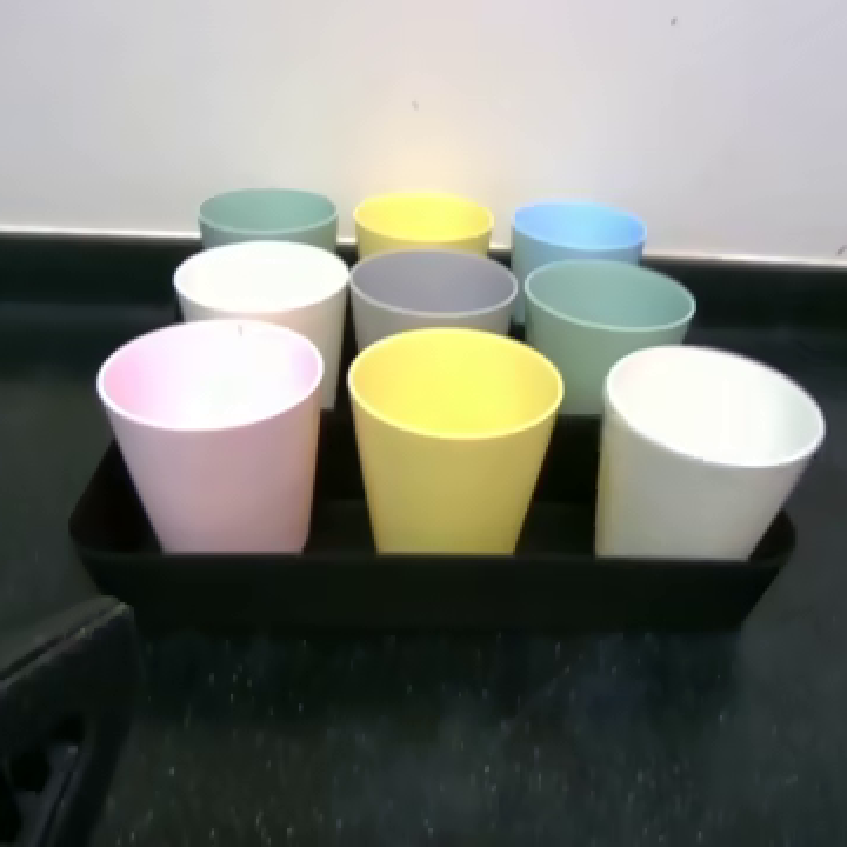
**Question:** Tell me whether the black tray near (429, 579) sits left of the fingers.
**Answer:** Yes

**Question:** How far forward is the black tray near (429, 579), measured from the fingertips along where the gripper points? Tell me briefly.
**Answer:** Something like 0.143 m.

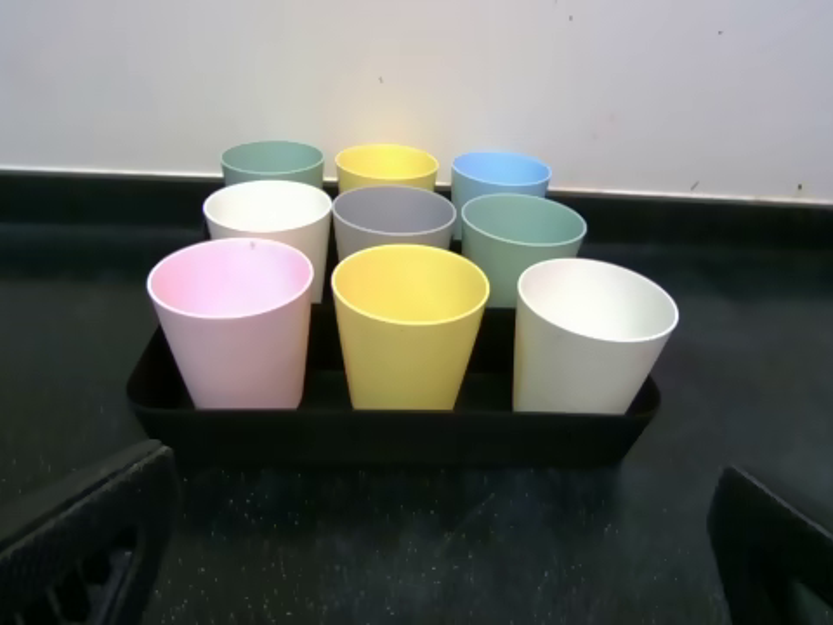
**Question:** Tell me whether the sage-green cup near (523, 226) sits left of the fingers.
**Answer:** No

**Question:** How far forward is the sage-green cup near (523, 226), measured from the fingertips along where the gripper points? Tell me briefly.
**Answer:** Something like 0.285 m.

